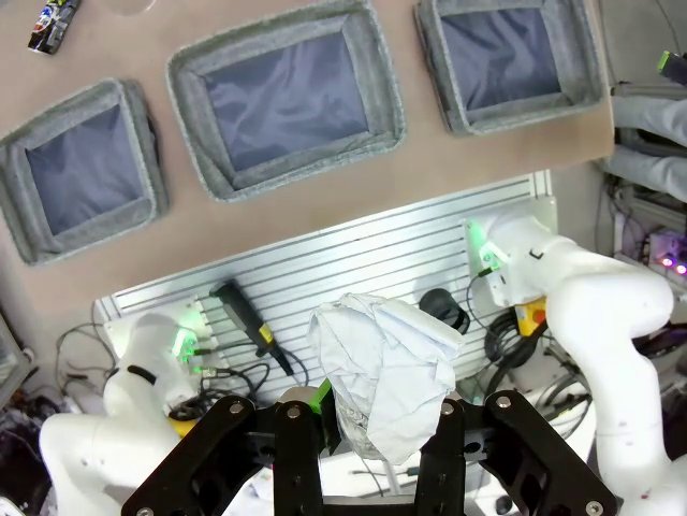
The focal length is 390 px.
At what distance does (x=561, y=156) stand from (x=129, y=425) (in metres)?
0.843

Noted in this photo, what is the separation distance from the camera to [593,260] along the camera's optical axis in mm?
560

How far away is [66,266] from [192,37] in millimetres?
442

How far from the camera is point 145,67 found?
48.0 centimetres

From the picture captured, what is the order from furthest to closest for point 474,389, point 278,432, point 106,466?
point 474,389, point 106,466, point 278,432

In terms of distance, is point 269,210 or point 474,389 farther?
point 474,389

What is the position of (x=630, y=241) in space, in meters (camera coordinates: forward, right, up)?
(1.778, 1.581, 0.125)

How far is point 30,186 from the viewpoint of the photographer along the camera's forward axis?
49.6cm

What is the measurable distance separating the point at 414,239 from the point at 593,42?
1.713 ft

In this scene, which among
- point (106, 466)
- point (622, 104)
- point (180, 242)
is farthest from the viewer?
point (622, 104)

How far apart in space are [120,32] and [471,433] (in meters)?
0.661

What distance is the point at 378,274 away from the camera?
0.813 m

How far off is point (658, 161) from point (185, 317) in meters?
1.577

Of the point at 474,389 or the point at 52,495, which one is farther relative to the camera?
the point at 52,495

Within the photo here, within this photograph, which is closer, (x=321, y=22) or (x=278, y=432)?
(x=278, y=432)

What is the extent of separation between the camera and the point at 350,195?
0.600 m

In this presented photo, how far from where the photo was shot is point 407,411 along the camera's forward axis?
0.100m

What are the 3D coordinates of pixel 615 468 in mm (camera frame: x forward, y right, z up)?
(398, 374, -286)

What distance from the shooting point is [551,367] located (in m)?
0.928

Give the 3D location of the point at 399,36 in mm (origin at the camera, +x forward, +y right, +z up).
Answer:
(518, 78, 345)

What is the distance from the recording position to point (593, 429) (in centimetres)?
99.3

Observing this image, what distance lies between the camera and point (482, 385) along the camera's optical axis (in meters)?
0.950

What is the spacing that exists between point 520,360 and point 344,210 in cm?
64.6
